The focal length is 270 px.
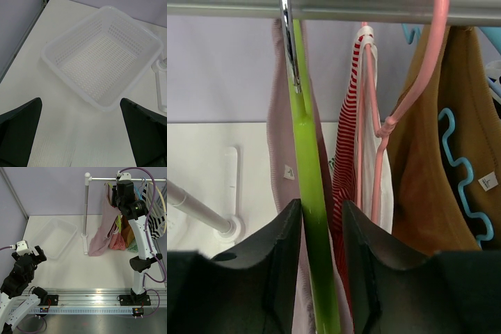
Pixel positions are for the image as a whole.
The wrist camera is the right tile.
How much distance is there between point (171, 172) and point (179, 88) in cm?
19.0

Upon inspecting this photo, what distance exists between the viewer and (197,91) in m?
0.540

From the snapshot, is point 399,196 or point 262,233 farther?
point 399,196

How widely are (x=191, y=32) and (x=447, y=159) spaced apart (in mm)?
407

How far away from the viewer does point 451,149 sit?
259 millimetres

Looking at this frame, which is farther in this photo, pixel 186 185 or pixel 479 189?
pixel 186 185

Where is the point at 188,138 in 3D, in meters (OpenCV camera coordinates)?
(-0.345, -0.068, 0.630)

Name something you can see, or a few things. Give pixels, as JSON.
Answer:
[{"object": "lime green hanger", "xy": [307, 174]}]

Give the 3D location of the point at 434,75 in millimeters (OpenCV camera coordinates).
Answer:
(90, -83, 247)

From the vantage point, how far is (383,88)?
55.0cm

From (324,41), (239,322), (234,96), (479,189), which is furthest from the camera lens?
(234,96)

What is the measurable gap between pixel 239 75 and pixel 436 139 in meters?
0.390

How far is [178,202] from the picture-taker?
312 millimetres

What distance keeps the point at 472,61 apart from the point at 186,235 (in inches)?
22.47

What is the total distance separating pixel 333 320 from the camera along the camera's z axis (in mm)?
124

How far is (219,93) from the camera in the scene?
1.796 feet

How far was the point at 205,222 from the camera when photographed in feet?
1.373

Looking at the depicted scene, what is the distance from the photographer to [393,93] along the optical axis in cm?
56.5
